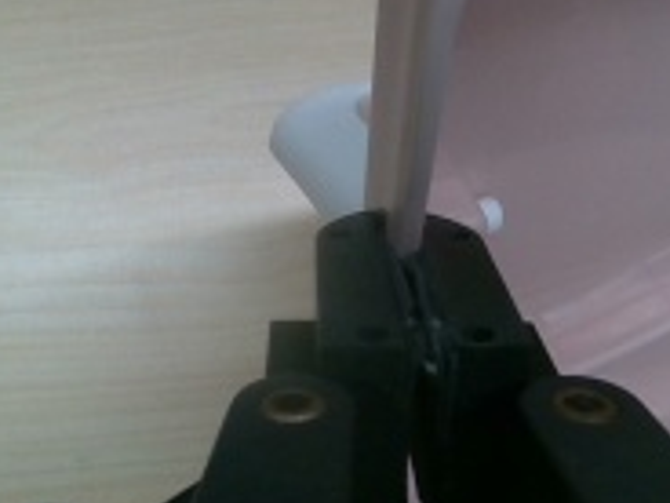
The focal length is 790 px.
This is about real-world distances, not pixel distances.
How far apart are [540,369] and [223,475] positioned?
36mm

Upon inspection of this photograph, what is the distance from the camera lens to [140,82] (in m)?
0.302

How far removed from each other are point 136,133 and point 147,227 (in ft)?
0.121

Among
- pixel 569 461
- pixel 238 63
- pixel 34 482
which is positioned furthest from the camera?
pixel 238 63

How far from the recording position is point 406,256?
4.20 inches

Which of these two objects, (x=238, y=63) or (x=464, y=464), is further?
(x=238, y=63)

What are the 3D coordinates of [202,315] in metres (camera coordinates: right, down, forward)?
(-0.051, 0.024, 0.301)

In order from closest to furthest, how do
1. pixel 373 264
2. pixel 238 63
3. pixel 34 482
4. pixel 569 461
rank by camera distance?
pixel 569 461, pixel 373 264, pixel 34 482, pixel 238 63

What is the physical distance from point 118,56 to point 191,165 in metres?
0.051

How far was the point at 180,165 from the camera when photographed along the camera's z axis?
303mm

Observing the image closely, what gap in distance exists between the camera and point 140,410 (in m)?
0.294

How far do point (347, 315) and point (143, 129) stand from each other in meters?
0.235

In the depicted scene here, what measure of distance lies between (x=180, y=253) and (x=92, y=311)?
0.039 m

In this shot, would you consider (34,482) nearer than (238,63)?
Yes

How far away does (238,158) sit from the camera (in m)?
0.307

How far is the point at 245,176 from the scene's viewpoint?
12.10 inches

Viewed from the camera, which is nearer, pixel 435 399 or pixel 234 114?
pixel 435 399

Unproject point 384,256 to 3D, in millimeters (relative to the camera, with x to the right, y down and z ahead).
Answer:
(6, 1, 101)

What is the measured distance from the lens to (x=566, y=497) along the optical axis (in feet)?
0.212

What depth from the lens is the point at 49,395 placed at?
288mm

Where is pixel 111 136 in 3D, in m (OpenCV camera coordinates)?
(-0.086, -0.044, 0.299)

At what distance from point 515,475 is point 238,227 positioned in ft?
0.775

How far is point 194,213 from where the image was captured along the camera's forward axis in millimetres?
303
